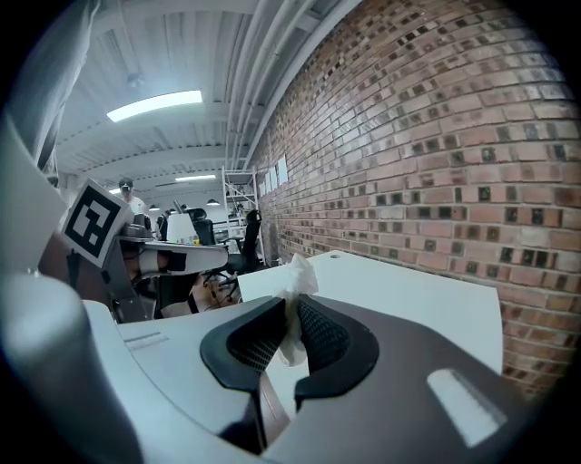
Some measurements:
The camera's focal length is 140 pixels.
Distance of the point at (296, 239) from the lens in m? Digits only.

1.35

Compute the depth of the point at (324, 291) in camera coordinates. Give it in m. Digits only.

0.42

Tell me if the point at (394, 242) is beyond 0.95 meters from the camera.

No.

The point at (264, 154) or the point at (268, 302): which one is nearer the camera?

point at (268, 302)

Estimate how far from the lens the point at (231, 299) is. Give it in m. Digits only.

1.53

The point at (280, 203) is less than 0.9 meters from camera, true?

No.

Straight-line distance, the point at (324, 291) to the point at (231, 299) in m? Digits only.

1.58

